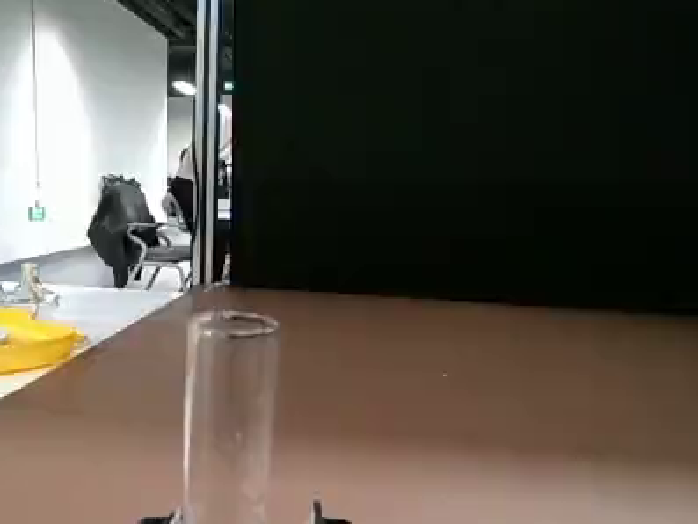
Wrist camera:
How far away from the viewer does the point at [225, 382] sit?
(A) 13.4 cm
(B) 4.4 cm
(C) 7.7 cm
A

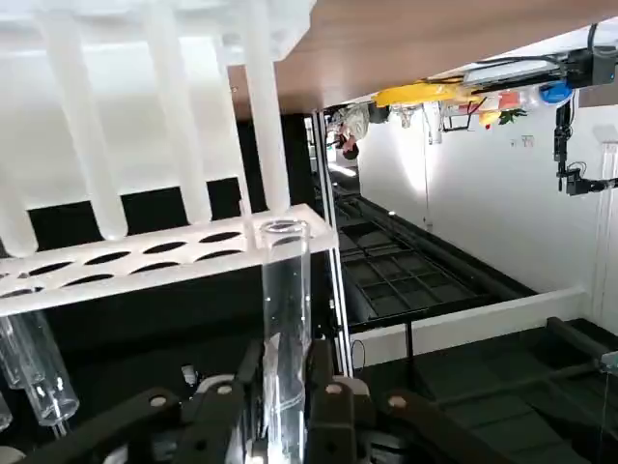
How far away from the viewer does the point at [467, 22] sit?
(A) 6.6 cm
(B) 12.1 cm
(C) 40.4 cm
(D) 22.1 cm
D

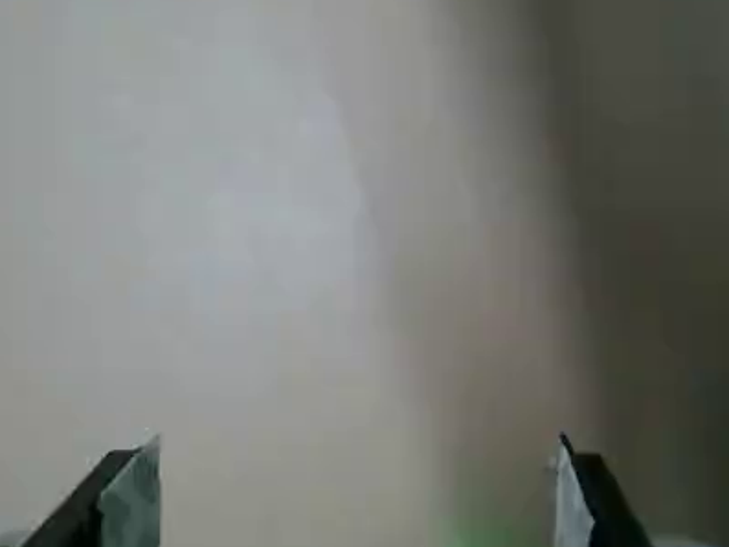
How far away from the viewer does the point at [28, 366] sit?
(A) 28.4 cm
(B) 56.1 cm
B

